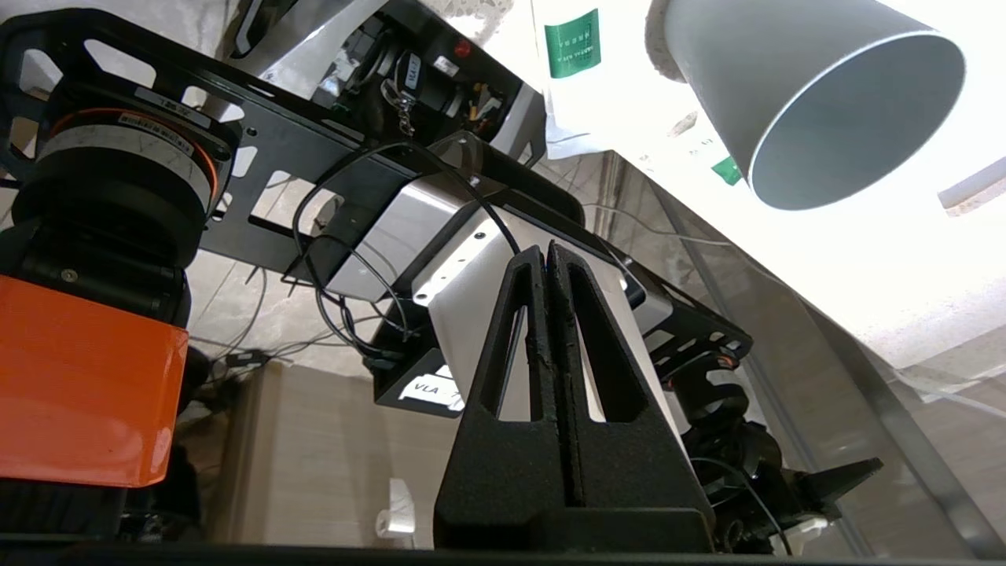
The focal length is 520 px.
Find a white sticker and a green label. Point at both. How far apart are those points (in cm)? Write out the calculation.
White sticker: pixel (148, 95), depth ≈ 30.2 cm
Green label: pixel (574, 36), depth ≈ 24.9 cm
Offset in the image plane ≈ 24.5 cm
Depth offset = 30.2 - 24.9 = 5.3 cm
Total distance = √(offset in the image plane² + depth offset²) = √(24.5² + 5.3²) = 25.1 cm
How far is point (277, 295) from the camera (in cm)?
150.9
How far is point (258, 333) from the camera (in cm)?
161.5
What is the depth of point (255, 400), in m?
1.65
